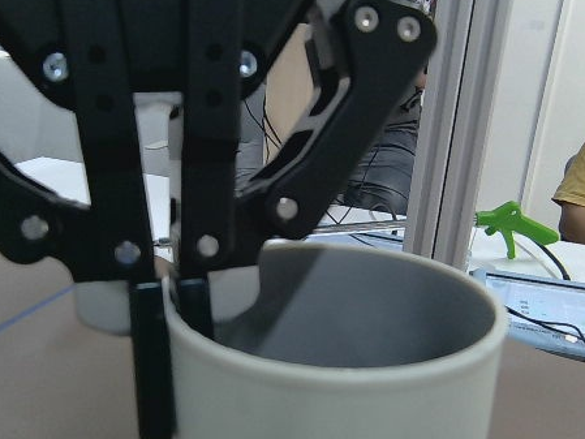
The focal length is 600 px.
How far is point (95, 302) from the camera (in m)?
0.14
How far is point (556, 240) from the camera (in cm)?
108.6
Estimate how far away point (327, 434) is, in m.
0.12
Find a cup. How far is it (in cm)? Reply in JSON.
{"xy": [335, 407], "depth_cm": 11.8}
